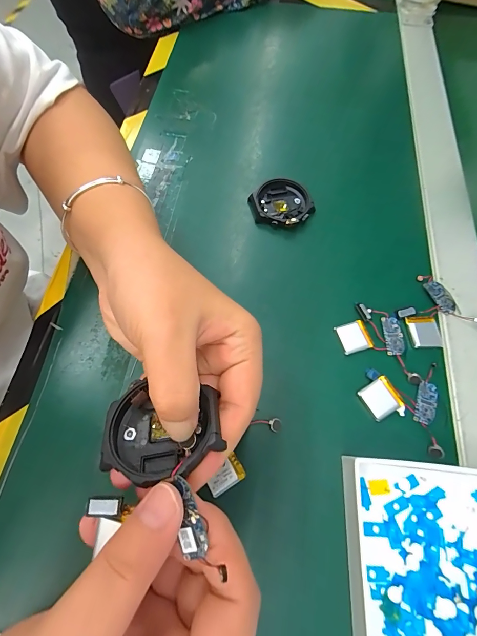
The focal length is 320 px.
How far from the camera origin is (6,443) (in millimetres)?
204

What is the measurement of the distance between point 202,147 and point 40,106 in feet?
0.477

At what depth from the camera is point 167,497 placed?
0.392 ft

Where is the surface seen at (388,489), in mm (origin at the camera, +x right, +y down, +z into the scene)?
(90, 101, 212)

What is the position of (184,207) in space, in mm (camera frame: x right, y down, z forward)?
(-50, -103, 278)

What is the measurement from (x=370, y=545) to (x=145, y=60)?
0.686 meters

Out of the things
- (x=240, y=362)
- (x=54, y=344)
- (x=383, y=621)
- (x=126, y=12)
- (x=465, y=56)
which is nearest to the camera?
(x=240, y=362)

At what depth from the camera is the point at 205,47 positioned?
384 mm

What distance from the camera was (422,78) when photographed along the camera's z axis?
37.5cm

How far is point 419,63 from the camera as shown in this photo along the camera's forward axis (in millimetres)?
386

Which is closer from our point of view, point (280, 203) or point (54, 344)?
point (54, 344)

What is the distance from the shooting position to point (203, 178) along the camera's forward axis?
288 mm

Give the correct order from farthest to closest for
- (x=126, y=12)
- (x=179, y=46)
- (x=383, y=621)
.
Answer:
(x=179, y=46)
(x=126, y=12)
(x=383, y=621)

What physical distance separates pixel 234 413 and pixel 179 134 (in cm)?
28.2

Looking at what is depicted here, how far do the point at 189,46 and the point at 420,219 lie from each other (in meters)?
0.364

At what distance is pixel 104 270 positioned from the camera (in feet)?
0.547

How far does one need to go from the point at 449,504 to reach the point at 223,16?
56.0cm

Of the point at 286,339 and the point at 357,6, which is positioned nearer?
the point at 286,339

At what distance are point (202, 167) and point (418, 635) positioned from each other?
1.147ft

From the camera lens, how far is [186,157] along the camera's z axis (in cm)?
29.3

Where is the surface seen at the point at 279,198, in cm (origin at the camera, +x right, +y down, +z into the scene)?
(3.7, -11.1, 28.2)

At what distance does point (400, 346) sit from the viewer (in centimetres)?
24.3

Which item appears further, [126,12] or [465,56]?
[465,56]
